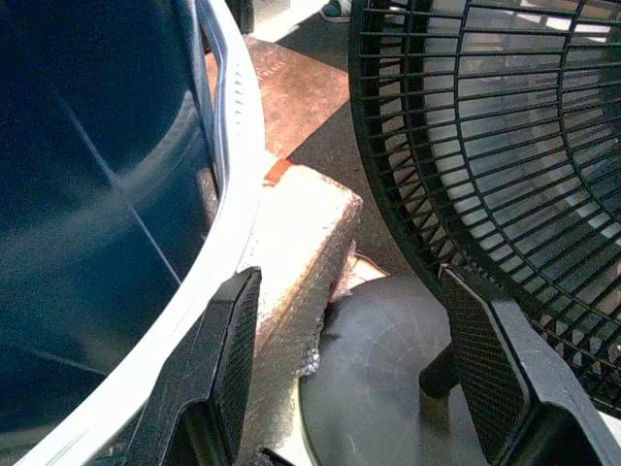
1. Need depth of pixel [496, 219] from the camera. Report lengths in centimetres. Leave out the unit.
21.1
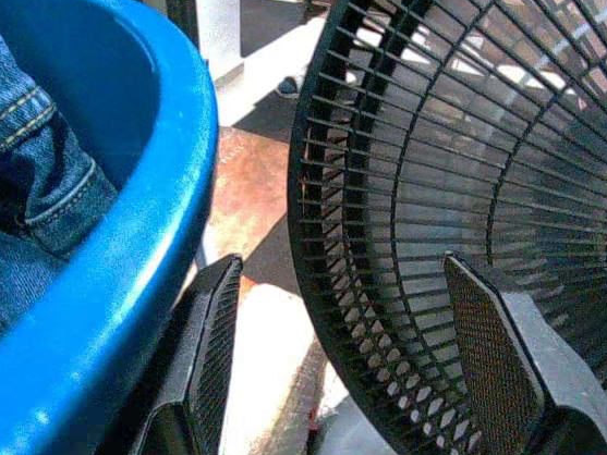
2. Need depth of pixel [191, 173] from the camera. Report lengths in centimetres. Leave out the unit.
9.3
